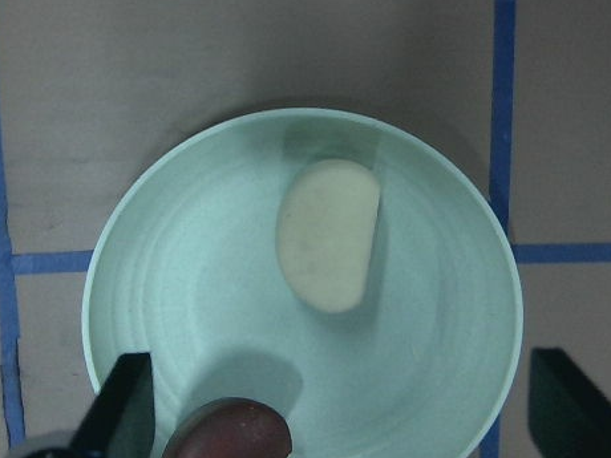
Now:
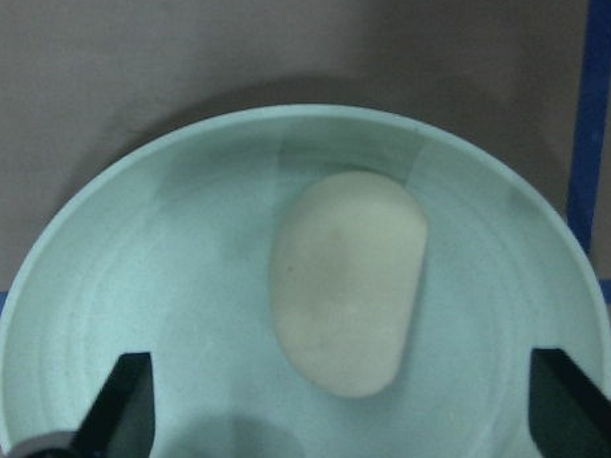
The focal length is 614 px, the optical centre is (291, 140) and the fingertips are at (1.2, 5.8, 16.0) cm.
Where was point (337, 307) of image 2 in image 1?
[320, 242]
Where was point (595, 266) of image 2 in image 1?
[510, 233]
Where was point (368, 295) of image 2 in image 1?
[341, 234]
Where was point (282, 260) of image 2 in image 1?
[285, 215]
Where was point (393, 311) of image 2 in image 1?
[358, 246]
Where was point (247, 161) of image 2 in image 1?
[261, 152]
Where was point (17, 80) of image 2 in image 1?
[106, 98]
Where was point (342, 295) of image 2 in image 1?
[323, 234]
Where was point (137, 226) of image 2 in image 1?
[184, 200]
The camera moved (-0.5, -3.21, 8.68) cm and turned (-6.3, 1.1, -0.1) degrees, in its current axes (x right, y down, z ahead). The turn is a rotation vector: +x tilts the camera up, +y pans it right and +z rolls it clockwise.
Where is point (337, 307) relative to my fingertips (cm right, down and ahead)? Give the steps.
Match in image 1: (320, 242)
Lens distortion: small
Without the rotation = (320, 242) rotated by (6.3, -1.1, 0.1) degrees = (308, 174)
Shift in y = 174 - 307 = -133 px
Pixels from centre = 174 - 140 = 34 px
Depth = (focal length * move down - pixels from centre * move ahead) / shift = (614 * (-3.21) - 34 * 8.68) / (-133) = (-1970.94 - 295.12) / (-133) = -2266.06 / (-133) = 17.0 cm
Right of the camera = (x - centre x) * depth / focal length = (337 - 291) * 17.0 / 614 = 1.3 cm
Down from the camera = (y - centre y) * depth / focal length = (307 - 140) * 17.0 / 614 = 4.6 cm
From the fingertips = (right, down, depth) - fingertips = (1.3, 4.6, 17.0) - (1.2, 5.8, 16.0) = (0.1, -1.2, 1.0) cm
Between the fingers? maybe
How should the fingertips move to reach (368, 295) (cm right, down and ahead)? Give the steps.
Match in image 1: (341, 234)
Lens distortion: small
Without the rotation = (341, 234) rotated by (6.3, -1.1, 0.1) degrees = (329, 166)
Shift in y = 166 - 295 = -129 px
Pixels from centre = 166 - 140 = 26 px
Depth = (focal length * move down - pixels from centre * move ahead) / shift = (614 * (-3.21) - 26 * 8.68) / (-129) = (-1970.94 - 225.68) / (-129) = -2196.62 / (-129) = 17.0 cm
Right of the camera = (x - centre x) * depth / focal length = (368 - 291) * 17.0 / 614 = 2.1 cm
Down from the camera = (y - centre y) * depth / focal length = (295 - 140) * 17.0 / 614 = 4.3 cm
From the fingertips = (right, down, depth) - fingertips = (2.1, 4.3, 17.0) - (1.2, 5.8, 16.0) = (0.9, -1.5, 1.0) cm
Between the fingers? maybe
